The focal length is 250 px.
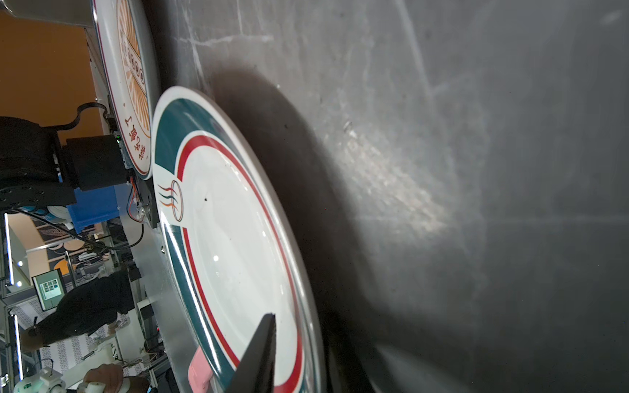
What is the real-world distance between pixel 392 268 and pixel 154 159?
17.4 centimetres

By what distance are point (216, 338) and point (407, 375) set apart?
0.494 feet

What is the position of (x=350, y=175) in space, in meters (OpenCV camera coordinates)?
(0.010, -0.006, 0.075)

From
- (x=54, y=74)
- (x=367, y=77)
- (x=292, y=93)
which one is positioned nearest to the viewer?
(x=367, y=77)

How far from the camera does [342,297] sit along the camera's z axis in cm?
9.0

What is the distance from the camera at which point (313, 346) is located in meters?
0.076

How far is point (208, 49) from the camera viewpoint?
0.116m

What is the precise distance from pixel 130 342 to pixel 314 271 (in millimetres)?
1060

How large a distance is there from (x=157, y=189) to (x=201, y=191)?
6.6cm

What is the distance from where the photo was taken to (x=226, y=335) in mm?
169

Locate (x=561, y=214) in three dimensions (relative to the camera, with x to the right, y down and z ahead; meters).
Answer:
(0.042, 0.003, 0.045)

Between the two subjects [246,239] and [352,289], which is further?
[246,239]

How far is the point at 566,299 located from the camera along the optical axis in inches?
1.89

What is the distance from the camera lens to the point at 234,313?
0.155 metres

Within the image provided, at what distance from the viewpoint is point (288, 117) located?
87 mm

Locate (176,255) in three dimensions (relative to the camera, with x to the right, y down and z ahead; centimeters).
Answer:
(-11.7, 4.6, 20.2)

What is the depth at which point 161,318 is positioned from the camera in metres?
0.507

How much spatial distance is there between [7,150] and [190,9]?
26.4 cm

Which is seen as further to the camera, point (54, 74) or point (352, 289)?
point (54, 74)

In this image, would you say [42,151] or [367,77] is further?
[42,151]

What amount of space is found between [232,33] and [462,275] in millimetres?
114

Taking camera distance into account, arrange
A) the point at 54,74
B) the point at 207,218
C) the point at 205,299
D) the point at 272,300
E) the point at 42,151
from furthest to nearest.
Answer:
the point at 54,74 > the point at 42,151 > the point at 205,299 > the point at 207,218 > the point at 272,300

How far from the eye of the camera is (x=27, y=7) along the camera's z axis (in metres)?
0.251
